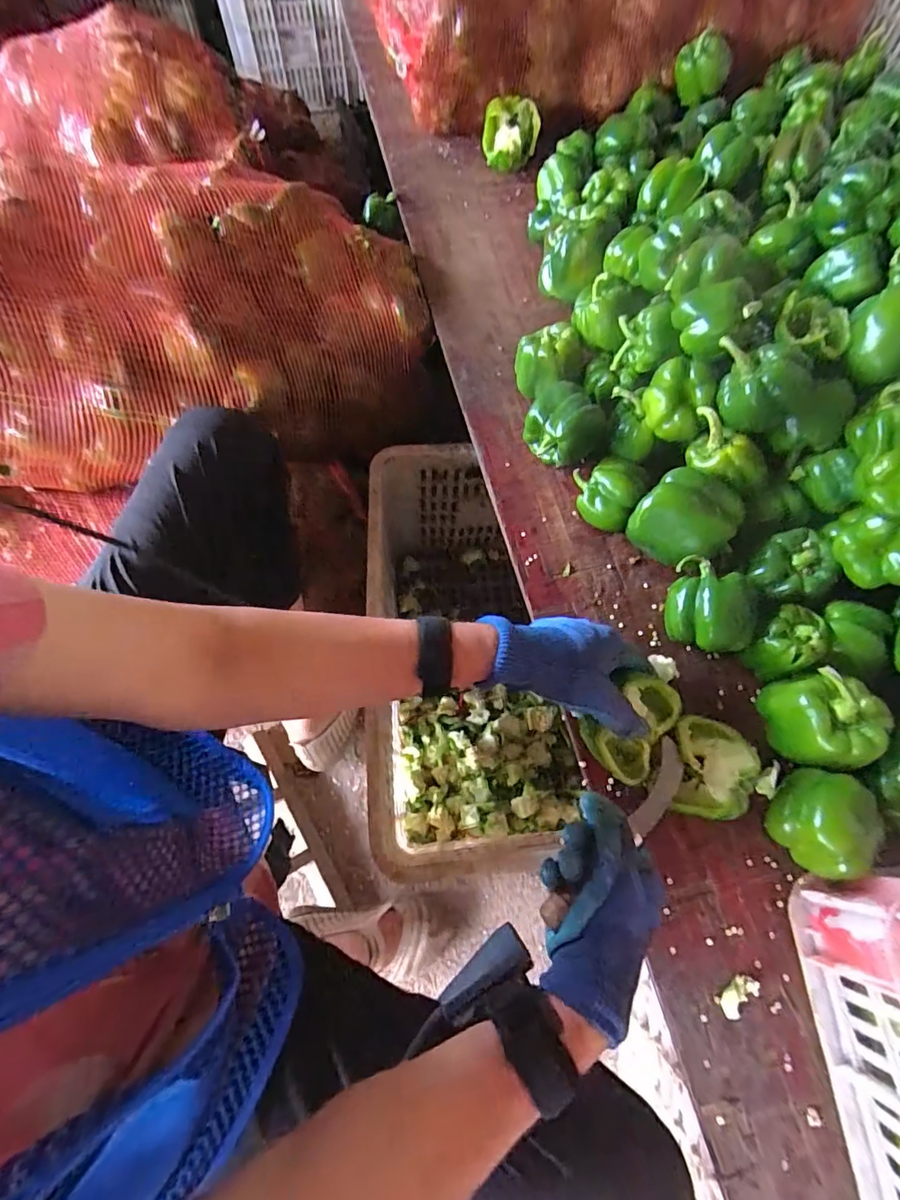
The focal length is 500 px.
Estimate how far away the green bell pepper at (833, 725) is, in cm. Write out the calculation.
Endpoints: (760, 716), (893, 716)
Actual size ≈ 11.2 cm
Size in pixels = 893 − 760 = 133 px
Depth = focal length × actual size / size in pixels = 500 × 11.2 / 133 = 42.1 cm
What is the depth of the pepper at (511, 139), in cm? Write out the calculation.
Endpoints: (511, 95), (511, 173)
Actual size ≈ 12.0 cm
Size in pixels = 173 − 95 = 78 px
Depth = focal length × actual size / size in pixels = 500 × 12.0 / 78 = 76.9 cm
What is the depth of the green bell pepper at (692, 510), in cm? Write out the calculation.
Endpoints: (717, 477), (657, 562)
Actual size ≈ 10.7 cm
Size in pixels = √((717 − 657)² + (562 − 477)²) = 104 px
Depth = focal length × actual size / size in pixels = 500 × 10.7 / 104 = 51.4 cm
